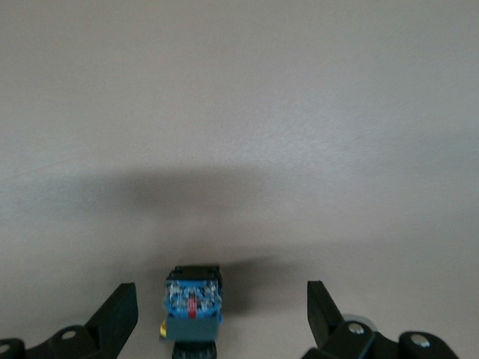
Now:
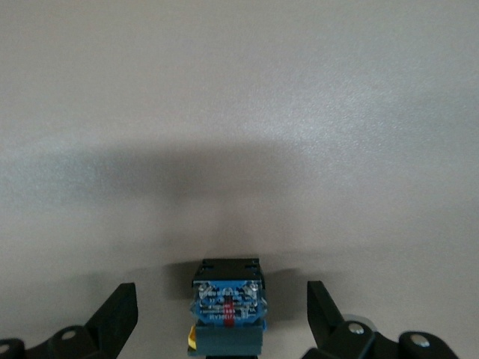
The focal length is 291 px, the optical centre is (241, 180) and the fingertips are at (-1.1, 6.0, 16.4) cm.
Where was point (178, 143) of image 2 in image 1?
[164, 169]
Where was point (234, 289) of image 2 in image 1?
[197, 288]
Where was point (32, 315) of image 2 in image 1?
[32, 312]
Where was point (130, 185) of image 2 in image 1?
[120, 206]
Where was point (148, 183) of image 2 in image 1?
[135, 204]
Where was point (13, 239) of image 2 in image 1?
[21, 248]
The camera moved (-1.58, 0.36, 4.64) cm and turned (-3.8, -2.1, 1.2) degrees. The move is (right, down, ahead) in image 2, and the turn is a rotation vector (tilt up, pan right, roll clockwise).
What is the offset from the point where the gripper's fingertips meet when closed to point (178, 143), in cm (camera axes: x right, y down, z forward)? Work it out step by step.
Same point in image 1: (164, 169)
Lens distortion: small
Corrected for the turn = (164, 169) rotated by (3.8, 2.1, -1.2) degrees = (175, 151)
Parallax in y = 151 - 143 = 8 px, too small to triangulate
Estimated depth ≈ 15.8 cm
Right of the camera = (x - centre x) · depth / focal length = (178 - 241) · 15.8 / 291 = -3.4 cm
Down from the camera = (y - centre y) · depth / focal length = (143 - 180) · 15.8 / 291 = -2.0 cm
From the fingertips = (right, down, depth) - fingertips = (-3.4, -2.0, 15.8) - (-1.1, 6.0, 16.4) = (-2.3, -8.0, -0.6) cm
Between the fingers? no
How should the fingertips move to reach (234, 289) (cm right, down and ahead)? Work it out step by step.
Same point in image 1: (197, 288)
Lens distortion: small
Corrected for the turn = (197, 288) rotated by (3.8, 2.1, -1.2) degrees = (211, 267)
Parallax in x = 211 - 234 = -23 px
Pixels from centre = 211 - 241 = -30 px
Depth = (focal length · move right - pixels from centre · move ahead) / parallax = (291 · (-1.58) - (-30) · 4.64) / (-23) = (-459.78 - (-139.2)) / (-23) = -320.58 / (-23) = 13.9 cm
Right of the camera = (x - centre x) · depth / focal length = (234 - 241) · 13.9 / 291 = -0.3 cm
Down from the camera = (y - centre y) · depth / focal length = (289 - 180) · 13.9 / 291 = 5.2 cm
From the fingertips = (right, down, depth) - fingertips = (-0.3, 5.2, 13.9) - (-1.1, 6.0, 16.4) = (0.8, -0.8, -2.5) cm
Between the fingers? yes
